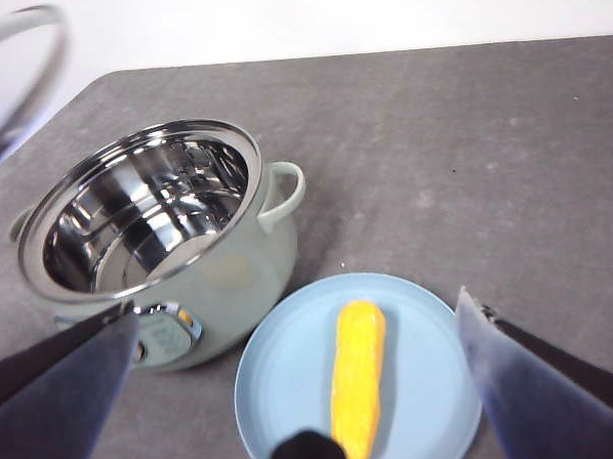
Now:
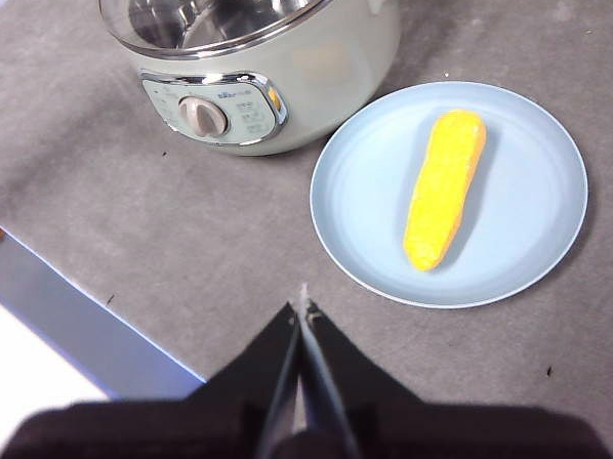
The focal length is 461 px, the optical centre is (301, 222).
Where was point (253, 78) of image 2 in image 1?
[165, 307]
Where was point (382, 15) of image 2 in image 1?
[277, 230]
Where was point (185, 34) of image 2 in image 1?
[97, 267]
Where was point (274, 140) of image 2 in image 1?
[193, 355]
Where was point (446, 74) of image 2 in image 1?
[342, 264]
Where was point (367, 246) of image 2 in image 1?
hidden
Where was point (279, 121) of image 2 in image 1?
[195, 337]
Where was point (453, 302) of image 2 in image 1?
out of view
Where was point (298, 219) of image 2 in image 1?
[227, 432]
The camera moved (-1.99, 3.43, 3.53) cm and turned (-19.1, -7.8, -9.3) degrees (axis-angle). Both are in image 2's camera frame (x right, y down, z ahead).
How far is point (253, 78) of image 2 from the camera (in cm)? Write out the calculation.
In image 1: (165, 307)
Lens distortion: small
Without the rotation = (165, 307) rotated by (19.1, 7.8, 9.3) degrees = (232, 135)
Shift in y = 135 - 78 = 57 px
Pixels from centre = 135 - 222 = -87 px
Depth = (focal length * move down - pixels from centre * move ahead) / shift = (461 * 3.43 - (-87) * 3.53) / 57 = (1581.23 - (-307.11)) / 57 = 1888.34 / 57 = 33.1 cm
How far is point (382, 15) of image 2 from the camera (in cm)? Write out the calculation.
In image 1: (277, 230)
Lens distortion: small
Without the rotation = (277, 230) rotated by (19.1, 7.8, 9.3) degrees = (353, 73)
Shift in y = 73 - 15 = 58 px
Pixels from centre = 73 - 222 = -149 px
Depth = (focal length * move down - pixels from centre * move ahead) / shift = (461 * 3.43 - (-149) * 3.53) / 58 = (1581.23 - (-525.97)) / 58 = 2107.2 / 58 = 36.3 cm
